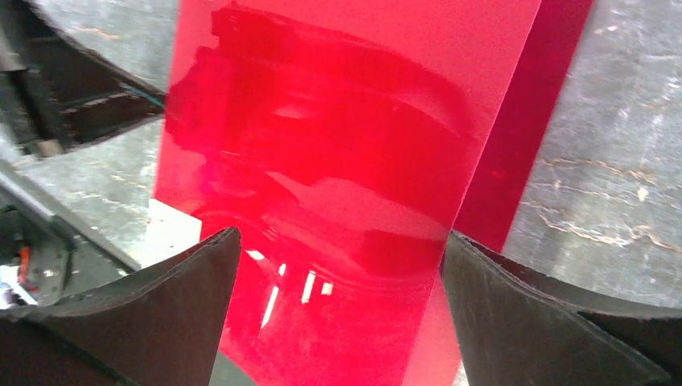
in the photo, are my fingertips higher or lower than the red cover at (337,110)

Lower.

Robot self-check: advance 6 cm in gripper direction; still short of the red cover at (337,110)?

Yep.

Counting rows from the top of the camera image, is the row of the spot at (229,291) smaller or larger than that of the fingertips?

Larger.

